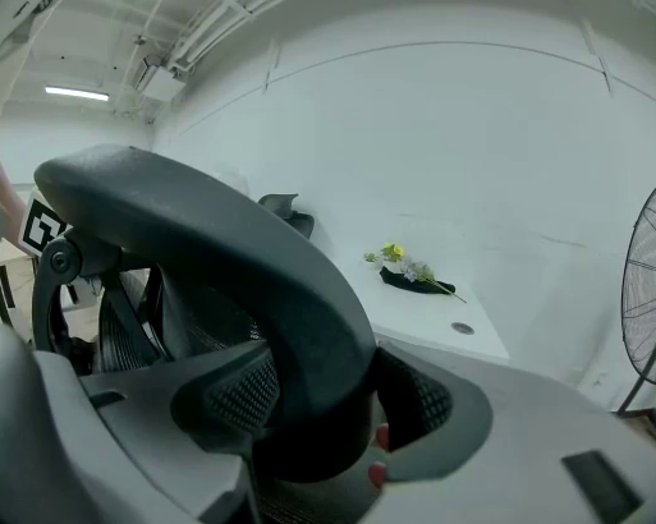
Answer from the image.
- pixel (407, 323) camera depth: 58.8 cm.
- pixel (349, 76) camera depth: 108.0 cm.
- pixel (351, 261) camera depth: 128.1 cm.
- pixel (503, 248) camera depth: 84.3 cm.
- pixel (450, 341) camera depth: 49.4 cm.
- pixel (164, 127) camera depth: 303.2 cm.
